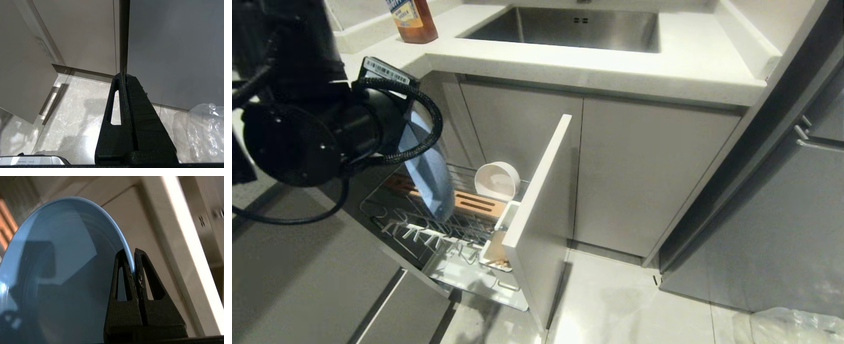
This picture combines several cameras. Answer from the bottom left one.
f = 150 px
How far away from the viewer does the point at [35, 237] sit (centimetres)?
18.6 cm
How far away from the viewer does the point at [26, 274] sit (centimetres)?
19.2 cm
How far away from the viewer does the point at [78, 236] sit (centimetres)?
16.7 cm
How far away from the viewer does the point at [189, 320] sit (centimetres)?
37.8 cm
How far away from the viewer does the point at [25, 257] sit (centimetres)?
19.3 cm
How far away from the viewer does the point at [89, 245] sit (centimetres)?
16.2 cm
